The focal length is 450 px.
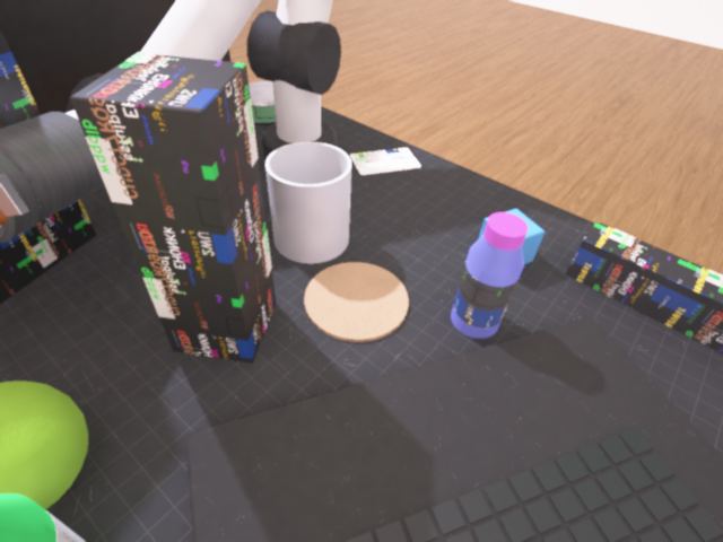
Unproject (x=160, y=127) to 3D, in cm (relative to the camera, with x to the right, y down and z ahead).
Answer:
(-10.2, -7.3, 22.6)

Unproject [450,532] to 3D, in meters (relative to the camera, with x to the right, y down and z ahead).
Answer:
(0.054, 0.160, 0.272)

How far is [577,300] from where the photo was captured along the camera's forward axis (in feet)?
1.430

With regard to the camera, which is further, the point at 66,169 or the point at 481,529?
the point at 66,169

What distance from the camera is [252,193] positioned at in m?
0.309

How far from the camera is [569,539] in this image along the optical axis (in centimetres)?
27.2

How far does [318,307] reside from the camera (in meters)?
0.408

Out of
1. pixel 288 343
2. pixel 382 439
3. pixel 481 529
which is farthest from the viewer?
pixel 288 343

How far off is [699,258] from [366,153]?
5.387ft

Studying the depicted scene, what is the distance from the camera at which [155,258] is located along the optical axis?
0.966 feet

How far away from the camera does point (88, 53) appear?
650mm

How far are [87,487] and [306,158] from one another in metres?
0.330

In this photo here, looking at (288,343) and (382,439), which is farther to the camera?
(288,343)

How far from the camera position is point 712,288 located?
15.25 inches

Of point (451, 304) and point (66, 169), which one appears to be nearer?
point (66, 169)

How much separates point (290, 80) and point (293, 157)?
11.1cm

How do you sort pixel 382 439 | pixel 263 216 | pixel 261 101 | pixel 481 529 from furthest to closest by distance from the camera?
pixel 261 101
pixel 263 216
pixel 382 439
pixel 481 529

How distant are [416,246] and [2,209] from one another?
34.9 cm

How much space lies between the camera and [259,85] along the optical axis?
68.7 cm

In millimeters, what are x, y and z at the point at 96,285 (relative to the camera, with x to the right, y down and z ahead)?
(-249, 13, 420)

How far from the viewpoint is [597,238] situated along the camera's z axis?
43.0 cm

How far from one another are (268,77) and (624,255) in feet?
1.386

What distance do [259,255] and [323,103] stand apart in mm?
2336
